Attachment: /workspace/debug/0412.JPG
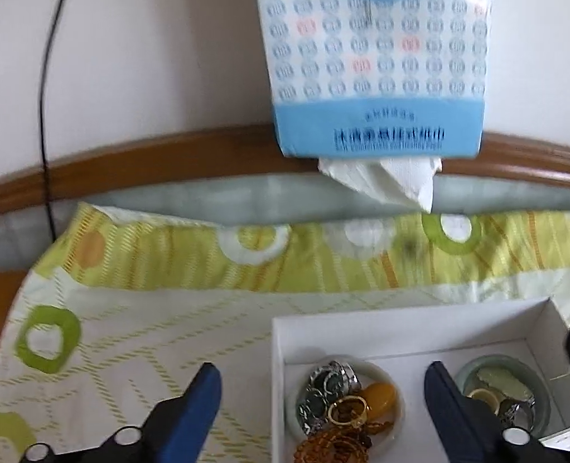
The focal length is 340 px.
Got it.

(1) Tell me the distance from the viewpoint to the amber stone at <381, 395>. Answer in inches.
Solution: 6.6 inches
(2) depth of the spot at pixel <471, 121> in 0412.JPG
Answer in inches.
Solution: 8.1 inches
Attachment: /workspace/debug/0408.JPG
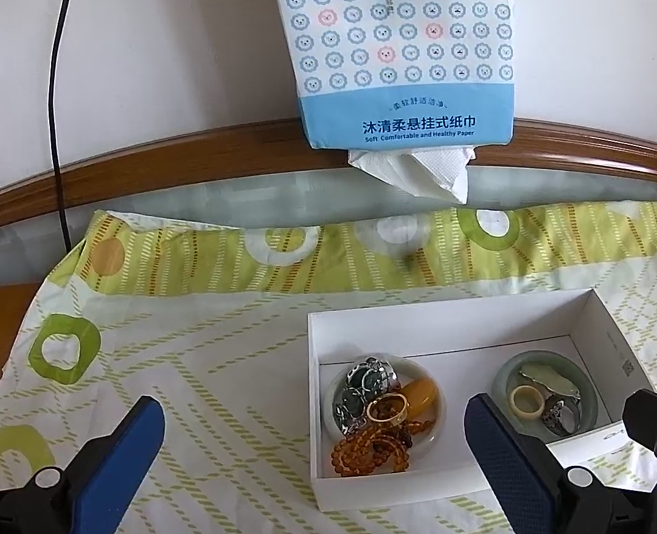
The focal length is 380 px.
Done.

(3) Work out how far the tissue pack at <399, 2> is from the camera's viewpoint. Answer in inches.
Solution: 7.0 inches
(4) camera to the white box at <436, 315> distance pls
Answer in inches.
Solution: 8.0 inches
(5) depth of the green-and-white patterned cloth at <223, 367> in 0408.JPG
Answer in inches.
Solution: 8.8 inches
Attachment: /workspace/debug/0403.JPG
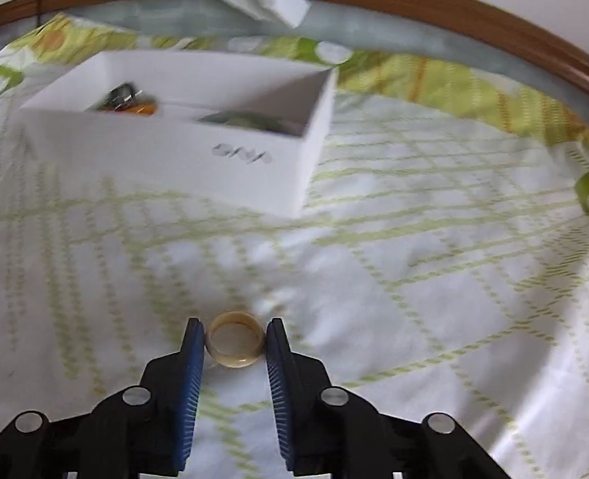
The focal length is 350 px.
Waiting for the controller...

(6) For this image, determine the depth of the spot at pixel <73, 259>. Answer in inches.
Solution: 5.6 inches
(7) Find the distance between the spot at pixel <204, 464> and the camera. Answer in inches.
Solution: 3.8 inches
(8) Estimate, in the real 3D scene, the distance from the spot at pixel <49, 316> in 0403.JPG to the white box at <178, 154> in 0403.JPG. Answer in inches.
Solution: 3.8 inches
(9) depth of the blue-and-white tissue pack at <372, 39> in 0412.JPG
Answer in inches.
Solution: 7.3 inches
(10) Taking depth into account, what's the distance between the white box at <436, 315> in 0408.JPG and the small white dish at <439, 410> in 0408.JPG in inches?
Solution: 2.1 inches
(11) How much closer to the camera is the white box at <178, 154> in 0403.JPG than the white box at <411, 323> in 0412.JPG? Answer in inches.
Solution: 1.0 inches
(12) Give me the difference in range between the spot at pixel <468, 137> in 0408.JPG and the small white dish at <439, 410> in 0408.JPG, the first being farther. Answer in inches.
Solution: 2.1 inches
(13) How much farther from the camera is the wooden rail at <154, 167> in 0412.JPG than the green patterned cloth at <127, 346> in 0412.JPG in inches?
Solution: 2.7 inches
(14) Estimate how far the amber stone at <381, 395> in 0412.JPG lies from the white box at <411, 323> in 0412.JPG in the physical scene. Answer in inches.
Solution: 1.8 inches
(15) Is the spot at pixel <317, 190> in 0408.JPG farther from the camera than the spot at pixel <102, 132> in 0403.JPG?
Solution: Yep
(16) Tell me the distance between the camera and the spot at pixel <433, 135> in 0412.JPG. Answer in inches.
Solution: 8.6 inches
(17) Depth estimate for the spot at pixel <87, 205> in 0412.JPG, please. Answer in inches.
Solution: 11.7 inches
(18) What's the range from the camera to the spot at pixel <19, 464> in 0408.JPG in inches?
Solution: 5.6 inches
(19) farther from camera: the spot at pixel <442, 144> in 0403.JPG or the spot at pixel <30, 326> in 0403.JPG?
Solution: The spot at pixel <442, 144> in 0403.JPG
